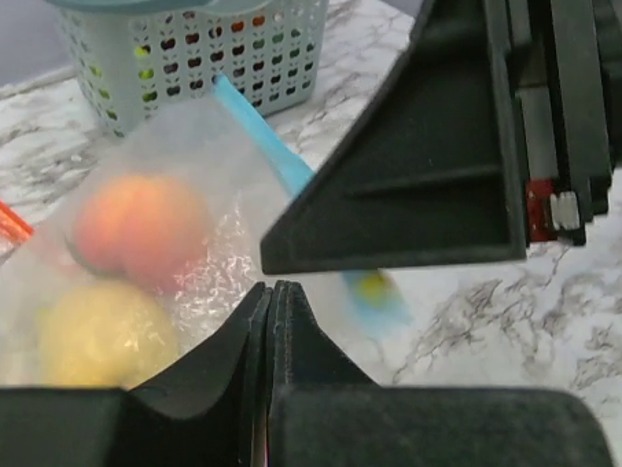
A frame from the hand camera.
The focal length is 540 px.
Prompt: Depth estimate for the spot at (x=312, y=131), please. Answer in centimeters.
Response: ~57.2cm.

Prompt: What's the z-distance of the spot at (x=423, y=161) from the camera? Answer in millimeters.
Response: ~153mm.

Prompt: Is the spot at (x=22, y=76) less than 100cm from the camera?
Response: Yep.

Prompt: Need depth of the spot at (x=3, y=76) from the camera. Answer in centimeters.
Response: ~61.1cm.

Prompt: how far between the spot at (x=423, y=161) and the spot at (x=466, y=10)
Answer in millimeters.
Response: ~41mm.

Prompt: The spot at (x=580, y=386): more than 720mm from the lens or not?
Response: Nope.

